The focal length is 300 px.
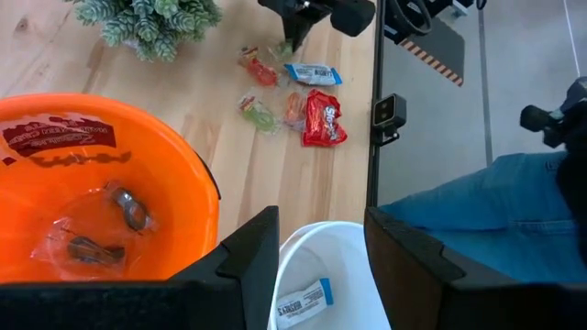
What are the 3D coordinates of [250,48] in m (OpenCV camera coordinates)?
(-0.063, -0.168, 0.415)

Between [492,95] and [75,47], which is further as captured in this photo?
[492,95]

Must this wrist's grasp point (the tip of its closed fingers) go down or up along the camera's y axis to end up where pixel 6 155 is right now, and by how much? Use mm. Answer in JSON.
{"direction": "up", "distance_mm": 27}

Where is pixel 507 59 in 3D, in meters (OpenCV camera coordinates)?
(1.936, -0.996, 2.690)

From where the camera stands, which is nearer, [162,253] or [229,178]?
[162,253]

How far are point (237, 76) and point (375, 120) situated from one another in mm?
225

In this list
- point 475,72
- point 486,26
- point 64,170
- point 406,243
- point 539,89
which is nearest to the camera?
point 406,243

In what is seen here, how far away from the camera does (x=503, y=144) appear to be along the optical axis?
229.7cm

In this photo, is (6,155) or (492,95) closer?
(6,155)

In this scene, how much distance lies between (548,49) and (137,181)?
4.250 metres

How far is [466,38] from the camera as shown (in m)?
2.442

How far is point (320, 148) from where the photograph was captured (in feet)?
1.409

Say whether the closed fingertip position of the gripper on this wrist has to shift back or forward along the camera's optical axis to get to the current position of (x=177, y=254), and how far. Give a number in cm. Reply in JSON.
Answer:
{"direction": "forward", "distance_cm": 12.8}

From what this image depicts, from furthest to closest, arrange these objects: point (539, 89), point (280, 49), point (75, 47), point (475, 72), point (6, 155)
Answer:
point (539, 89) > point (475, 72) > point (280, 49) > point (75, 47) > point (6, 155)

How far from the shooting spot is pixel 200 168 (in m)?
0.213

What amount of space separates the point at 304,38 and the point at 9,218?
384mm

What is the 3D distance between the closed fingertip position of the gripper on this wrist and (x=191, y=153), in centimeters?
13.7

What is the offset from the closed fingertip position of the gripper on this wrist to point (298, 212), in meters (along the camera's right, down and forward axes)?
(-0.007, 0.039, 0.281)

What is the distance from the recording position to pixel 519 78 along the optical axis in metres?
2.693

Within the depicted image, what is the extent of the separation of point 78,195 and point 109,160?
0.053 m

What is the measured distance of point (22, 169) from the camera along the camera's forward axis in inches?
8.49

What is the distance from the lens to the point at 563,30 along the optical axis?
3464 mm

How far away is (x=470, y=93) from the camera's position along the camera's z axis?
226.4 centimetres

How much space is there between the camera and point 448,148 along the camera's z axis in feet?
6.478

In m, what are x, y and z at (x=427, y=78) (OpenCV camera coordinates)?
(0.917, -0.623, 2.058)

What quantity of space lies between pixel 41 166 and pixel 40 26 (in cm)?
17.8

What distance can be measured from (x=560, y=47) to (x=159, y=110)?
4.504m
